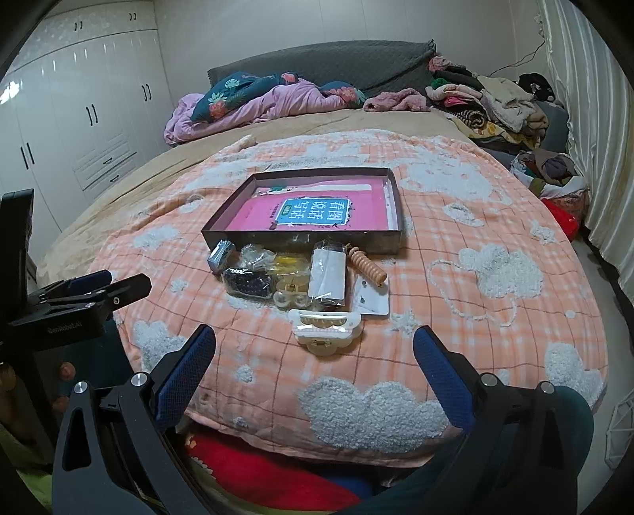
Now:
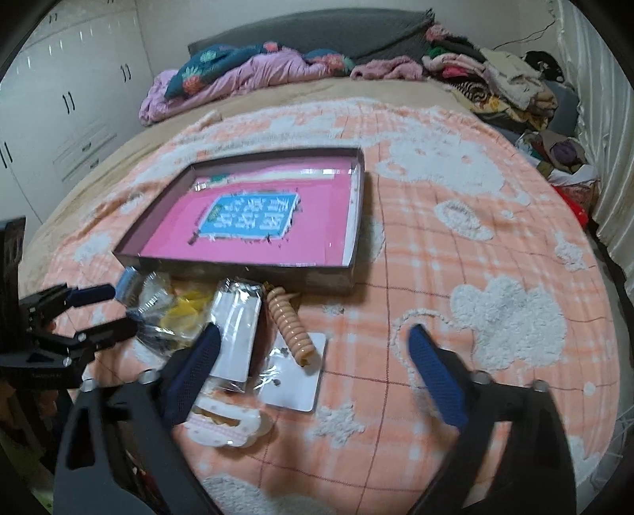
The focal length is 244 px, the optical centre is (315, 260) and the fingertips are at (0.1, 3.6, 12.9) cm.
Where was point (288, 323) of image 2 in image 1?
[367, 263]
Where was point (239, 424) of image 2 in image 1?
[346, 321]
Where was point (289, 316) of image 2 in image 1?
[366, 260]
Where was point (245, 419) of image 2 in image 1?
[349, 317]
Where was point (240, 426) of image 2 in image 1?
[347, 322]
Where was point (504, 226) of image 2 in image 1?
[492, 218]
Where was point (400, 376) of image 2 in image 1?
[436, 293]
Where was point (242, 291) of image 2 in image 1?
[333, 248]
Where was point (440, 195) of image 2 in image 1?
[446, 200]
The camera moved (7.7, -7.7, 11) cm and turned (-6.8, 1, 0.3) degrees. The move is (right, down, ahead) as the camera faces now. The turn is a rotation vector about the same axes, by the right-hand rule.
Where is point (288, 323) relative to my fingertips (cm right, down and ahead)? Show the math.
Same point in image 1: (367, 263)
Lens distortion: small
Corrected for the turn = (367, 263) rotated by (6.8, -1, -0.3) degrees = (363, 234)
Parallax in y = 234 - 323 = -89 px
Pixels from centre = 234 - 260 = -26 px
Depth = (focal length * move down - pixels from centre * move ahead) / parallax = (244 * (-7.7) - (-26) * 11) / (-89) = (-1878.8 - (-286)) / (-89) = -1592.8 / (-89) = 17.9 cm
Right of the camera = (x - centre x) * depth / focal length = (288 - 315) * 17.9 / 244 = -2.0 cm
Down from the camera = (y - centre y) * depth / focal length = (323 - 260) * 17.9 / 244 = 4.6 cm
From the fingertips = (right, down, depth) - fingertips = (-2.0, 4.6, 17.9) - (0.1, 3.6, 12.9) = (-2.1, 1.0, 5.0) cm
Is that point where the fingertips would close? no
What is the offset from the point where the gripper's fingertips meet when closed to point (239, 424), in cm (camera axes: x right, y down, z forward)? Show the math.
Same point in image 1: (346, 321)
Lens distortion: too large to triangulate
Estimated depth: about 13.0 cm
Right of the camera: about -5.1 cm
Down from the camera: about 10.9 cm
From the fingertips = (right, down, depth) - fingertips = (-5.1, 10.9, 13.0) - (0.1, 3.6, 12.9) = (-5.2, 7.3, 0.1) cm
Is that point where the fingertips would close? no
